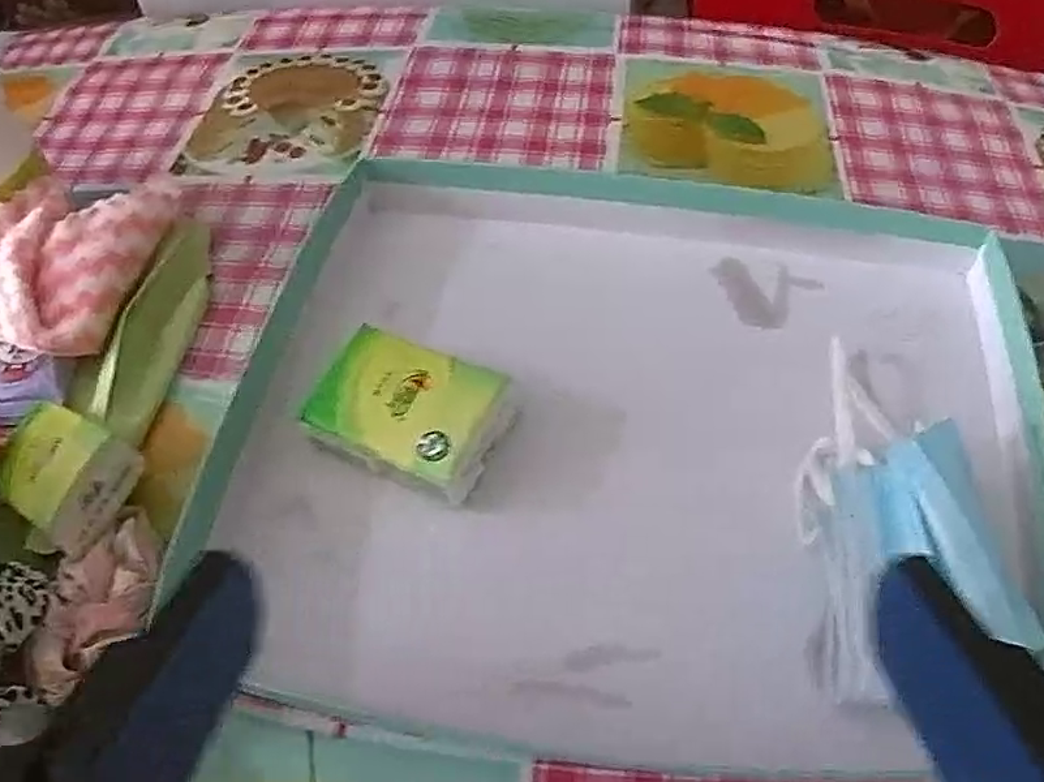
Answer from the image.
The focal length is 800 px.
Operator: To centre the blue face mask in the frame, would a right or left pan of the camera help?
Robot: right
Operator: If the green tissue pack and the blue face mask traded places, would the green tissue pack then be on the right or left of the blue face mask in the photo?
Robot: right
